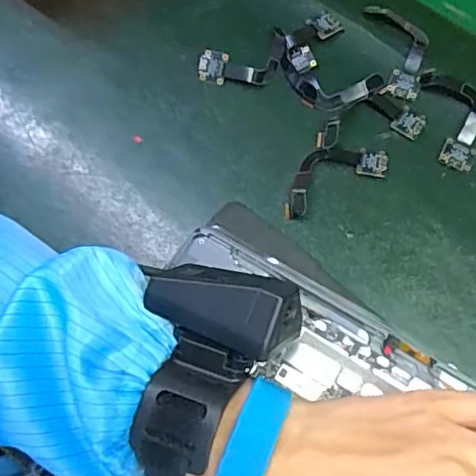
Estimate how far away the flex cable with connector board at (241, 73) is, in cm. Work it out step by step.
Edges: (197, 71), (283, 50)
True size ≈ 6.2 cm
Size in pixels = sqrt((283 - 197)^2 + (71 - 50)^2) = 89 px
Focal length ≈ 560 px
Depth = focal length * true size / size in pixels = 560 * 6.2 / 89 = 39.0 cm
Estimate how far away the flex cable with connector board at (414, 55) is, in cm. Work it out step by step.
Edges: (381, 7), (410, 102)
True size ≈ 7.0 cm
Size in pixels = sqrt((410 - 381)^2 + (102 - 7)^2) = 99 px
Depth = focal length * true size / size in pixels = 560 * 7.0 / 99 = 39.6 cm
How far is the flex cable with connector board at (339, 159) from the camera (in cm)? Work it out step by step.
Edges: (340, 130), (284, 210)
True size ≈ 6.3 cm
Size in pixels = sqrt((340 - 284)^2 + (210 - 130)^2) = 98 px
Depth = focal length * true size / size in pixels = 560 * 6.3 / 98 = 36.0 cm
